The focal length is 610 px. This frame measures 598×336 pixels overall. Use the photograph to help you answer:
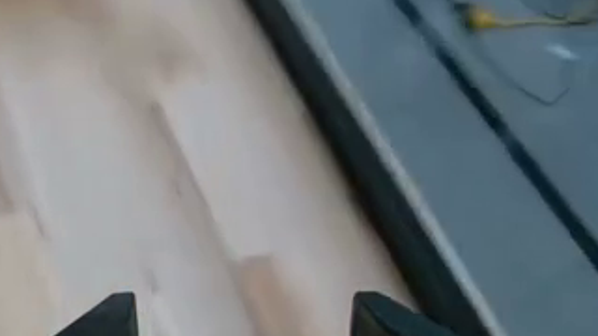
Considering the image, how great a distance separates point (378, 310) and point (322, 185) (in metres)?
0.277

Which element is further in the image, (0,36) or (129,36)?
(129,36)

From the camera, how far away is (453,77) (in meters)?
2.082

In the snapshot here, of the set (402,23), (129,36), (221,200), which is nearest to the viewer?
(221,200)

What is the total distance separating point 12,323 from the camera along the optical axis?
9.97 inches

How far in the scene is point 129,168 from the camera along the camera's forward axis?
327 millimetres

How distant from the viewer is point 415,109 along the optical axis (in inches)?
75.82

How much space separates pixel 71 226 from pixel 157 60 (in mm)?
134

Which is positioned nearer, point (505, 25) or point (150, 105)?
point (150, 105)

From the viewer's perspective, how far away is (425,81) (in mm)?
2018

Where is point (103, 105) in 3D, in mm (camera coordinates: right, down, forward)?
(-114, -37, 344)

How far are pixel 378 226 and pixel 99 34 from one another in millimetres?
209

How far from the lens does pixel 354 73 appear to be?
191.1cm

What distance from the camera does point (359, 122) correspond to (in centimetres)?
39.5

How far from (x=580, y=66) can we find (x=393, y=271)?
7.472 feet

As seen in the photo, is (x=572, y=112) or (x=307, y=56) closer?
(x=307, y=56)

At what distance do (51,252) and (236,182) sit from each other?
11.5cm

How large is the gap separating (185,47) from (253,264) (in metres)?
0.158

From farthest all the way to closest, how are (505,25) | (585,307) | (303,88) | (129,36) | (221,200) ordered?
(505,25) > (585,307) > (303,88) > (129,36) > (221,200)

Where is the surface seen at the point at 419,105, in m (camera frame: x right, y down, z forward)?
(0.352, -0.184, 1.939)

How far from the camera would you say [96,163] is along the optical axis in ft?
1.049

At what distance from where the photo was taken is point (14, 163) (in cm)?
29.9

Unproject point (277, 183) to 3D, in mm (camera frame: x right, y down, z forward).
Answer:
(-14, 10, 362)
